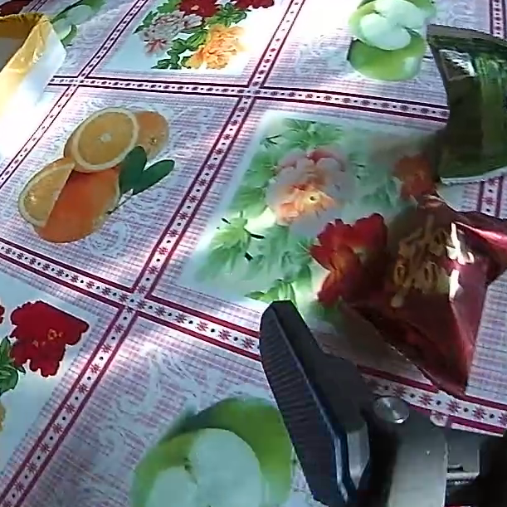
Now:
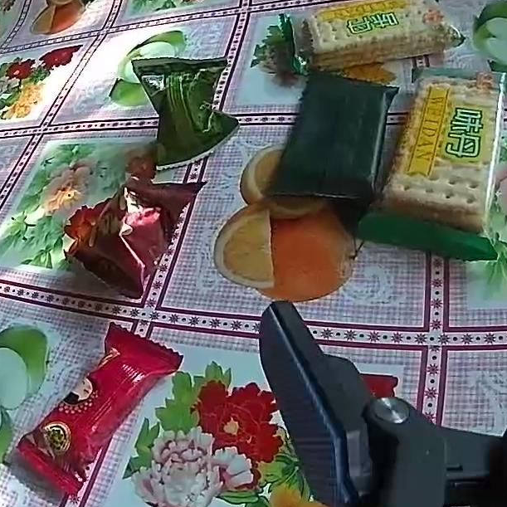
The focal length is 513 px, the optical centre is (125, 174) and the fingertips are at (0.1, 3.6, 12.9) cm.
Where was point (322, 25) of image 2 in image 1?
out of view
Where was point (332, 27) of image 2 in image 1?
out of view
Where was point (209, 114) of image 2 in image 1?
out of view
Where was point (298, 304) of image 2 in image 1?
out of view
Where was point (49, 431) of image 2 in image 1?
out of view
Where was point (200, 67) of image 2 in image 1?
out of view
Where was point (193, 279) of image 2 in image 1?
[503, 357]
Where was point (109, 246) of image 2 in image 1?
[429, 310]
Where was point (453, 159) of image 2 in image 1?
out of view
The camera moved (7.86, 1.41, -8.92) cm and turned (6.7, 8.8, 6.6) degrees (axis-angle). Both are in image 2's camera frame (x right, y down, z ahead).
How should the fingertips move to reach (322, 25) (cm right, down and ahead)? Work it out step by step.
In image 1: out of view, so can't triangulate
Estimated depth ≈ 28.2 cm
Right of the camera ≈ 11.8 cm
Down from the camera ≈ -9.0 cm
From the fingertips = (right, down, depth) - fingertips = (11.8, -9.0, 28.2) - (0.1, 3.6, 12.9) = (11.7, -12.6, 15.3) cm
Between the fingers? no
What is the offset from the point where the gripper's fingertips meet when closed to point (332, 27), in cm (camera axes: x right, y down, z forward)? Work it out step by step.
In image 1: out of view, so can't triangulate
Estimated depth ≈ 27.7 cm
Right of the camera ≈ 12.2 cm
Down from the camera ≈ -8.7 cm
From the fingertips = (right, down, depth) - fingertips = (12.2, -8.7, 27.7) - (0.1, 3.6, 12.9) = (12.1, -12.3, 14.8) cm
Between the fingers? no
